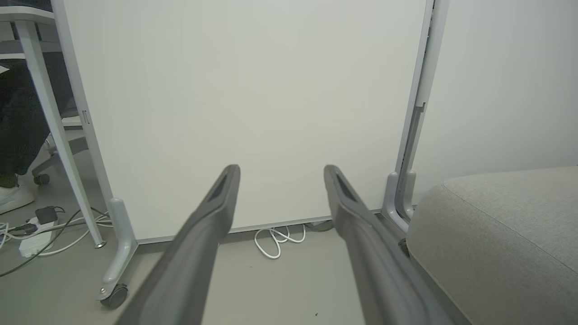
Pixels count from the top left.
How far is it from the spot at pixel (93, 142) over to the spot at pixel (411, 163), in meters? about 1.057 meters
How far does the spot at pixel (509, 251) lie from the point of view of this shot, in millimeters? about 386 millimeters
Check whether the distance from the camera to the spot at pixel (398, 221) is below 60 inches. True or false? true
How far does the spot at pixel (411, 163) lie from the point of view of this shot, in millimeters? about 855 millimeters
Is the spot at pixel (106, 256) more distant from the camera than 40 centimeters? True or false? true
